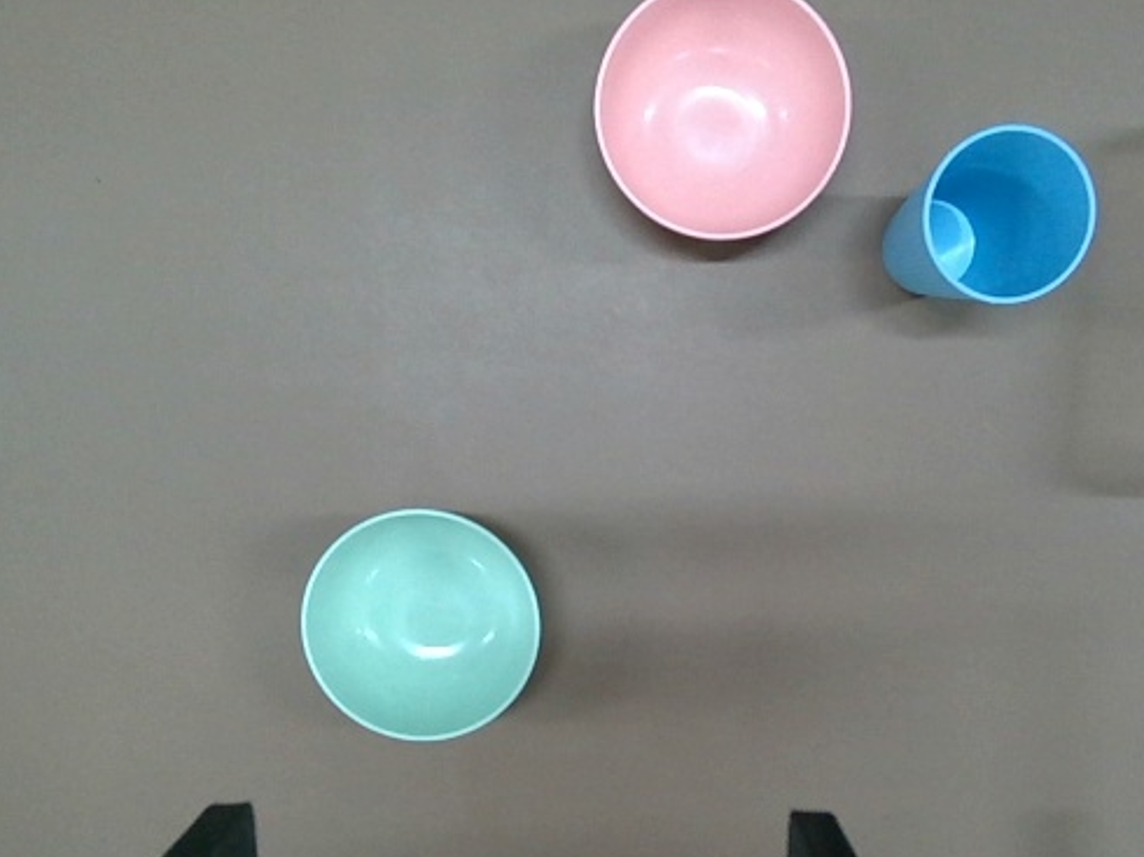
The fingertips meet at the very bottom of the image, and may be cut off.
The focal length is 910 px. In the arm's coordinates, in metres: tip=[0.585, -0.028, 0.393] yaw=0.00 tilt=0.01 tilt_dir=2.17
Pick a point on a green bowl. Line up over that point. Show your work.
Green bowl: pixel (421, 608)
Where the gripper would land: (571, 531)
Gap right in the picture ≈ -0.094 m
Gap up in the picture ≈ -0.046 m
Picture right, in the arm's axes = (cos(yaw), sin(yaw)) = (cos(0.00), sin(0.00)) = (1.000, 0.000)
Picture up, in the arm's axes = (-sin(yaw), cos(yaw)) = (0.000, 1.000)
Move = gap right * picture right + gap up * picture up = -0.094 * (1.000, 0.000) + (-0.046) * (0.000, 1.000) = (-0.094, -0.046) m
New position = tip + move = (0.585, -0.028) + (-0.094, -0.046) = (0.491, -0.074) m
Distance to move = sqrt((-0.094)^2 + (-0.046)^2) = 0.105 m
Already lined up (within 0.02 m)? 0.105 >= 0.02, so no
